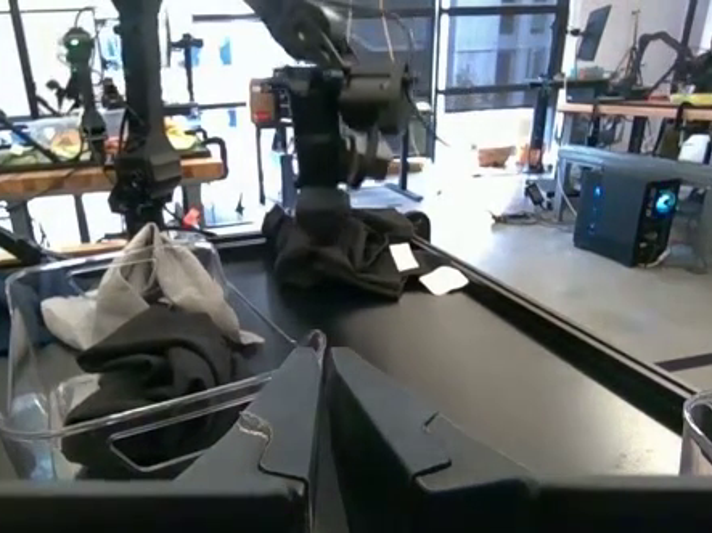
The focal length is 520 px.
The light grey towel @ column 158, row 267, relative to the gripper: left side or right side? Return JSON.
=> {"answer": "left"}
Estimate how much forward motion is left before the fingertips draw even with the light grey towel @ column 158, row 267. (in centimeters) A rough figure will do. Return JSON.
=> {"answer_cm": 31}
